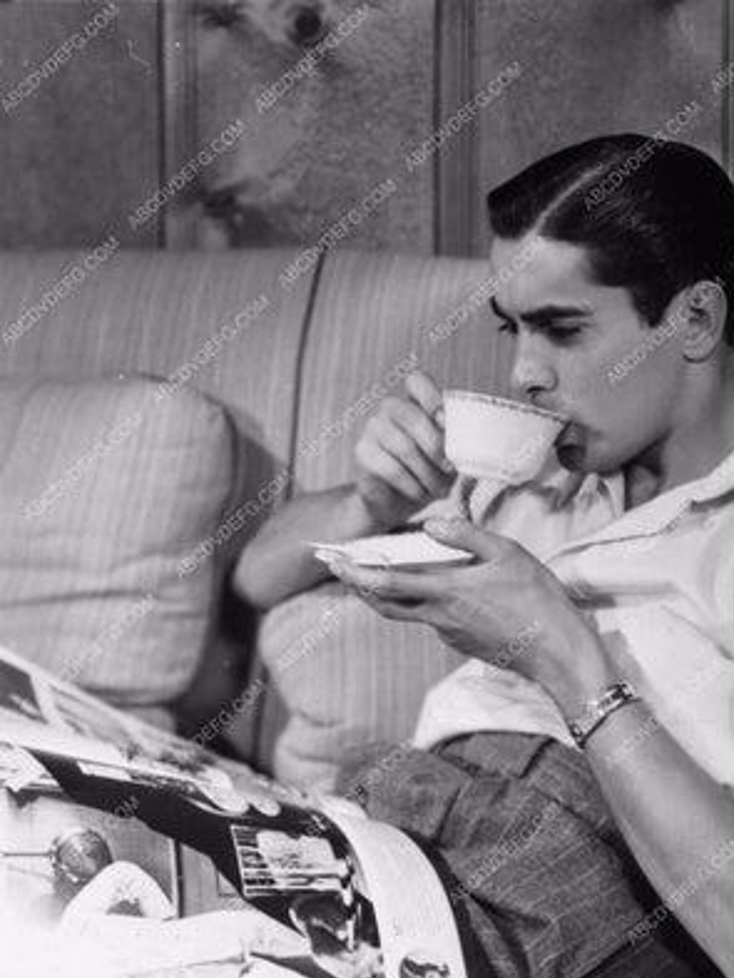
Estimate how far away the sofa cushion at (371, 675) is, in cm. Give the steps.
Edge pixels: (329, 585), (329, 791)
True span ≈ 18.2 cm
Span in pixels = 791 − 585 = 206 px
Focal length ≈ 3210 px
Depth = focal length × true span ÷ span in pixels = 3210 × 18.2 ÷ 206 = 283.6 cm
